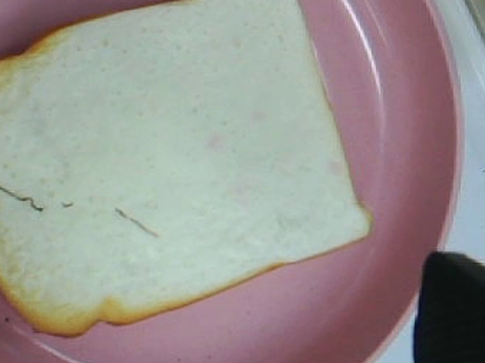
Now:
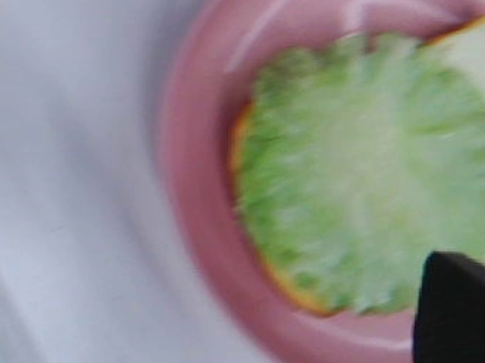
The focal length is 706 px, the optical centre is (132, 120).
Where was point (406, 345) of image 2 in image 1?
[179, 345]
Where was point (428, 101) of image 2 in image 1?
[192, 57]
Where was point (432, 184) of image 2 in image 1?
[198, 159]
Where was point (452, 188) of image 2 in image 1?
[222, 163]
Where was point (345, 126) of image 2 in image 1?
[91, 94]
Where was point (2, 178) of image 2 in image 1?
out of view
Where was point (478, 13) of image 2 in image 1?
out of view
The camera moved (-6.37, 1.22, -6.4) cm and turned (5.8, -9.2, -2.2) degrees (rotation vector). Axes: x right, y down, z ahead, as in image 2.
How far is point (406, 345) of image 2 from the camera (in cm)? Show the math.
Match in image 1: (179, 345)
Lens distortion: small
With the camera's turn undone = (179, 345) rotated by (-5.8, 9.2, 2.2) degrees = (289, 437)
Disparity in x = 289 - 406 = -117 px
Pixels from centre = 289 - 132 = 157 px
Depth = (focal length * move right - pixels from centre * move ahead) / disparity = (706 * (-6.37) - 157 * (-6.4)) / (-117) = (-4497.22 - (-1004.8)) / (-117) = -3492.42 / (-117) = 29.8 cm
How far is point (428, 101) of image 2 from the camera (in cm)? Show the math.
Match in image 1: (192, 57)
Lens distortion: small
With the camera's turn undone = (192, 57) rotated by (-5.8, 9.2, 2.2) degrees = (309, 133)
Disparity in x = 309 - 428 = -119 px
Pixels from centre = 309 - 132 = 177 px
Depth = (focal length * move right - pixels from centre * move ahead) / disparity = (706 * (-6.37) - 177 * (-6.4)) / (-119) = (-4497.22 - (-1132.8)) / (-119) = -3364.42 / (-119) = 28.3 cm
